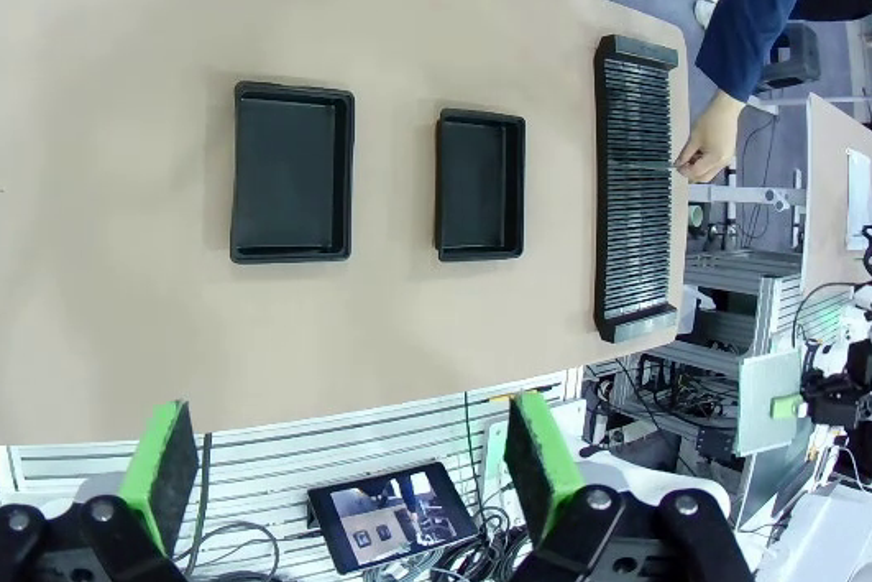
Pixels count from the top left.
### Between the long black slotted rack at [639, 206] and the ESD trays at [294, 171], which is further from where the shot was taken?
the long black slotted rack

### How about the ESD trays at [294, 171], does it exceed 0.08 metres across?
yes

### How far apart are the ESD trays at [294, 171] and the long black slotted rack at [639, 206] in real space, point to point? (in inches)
23.0 inches

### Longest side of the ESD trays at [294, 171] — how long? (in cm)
19.0 centimetres

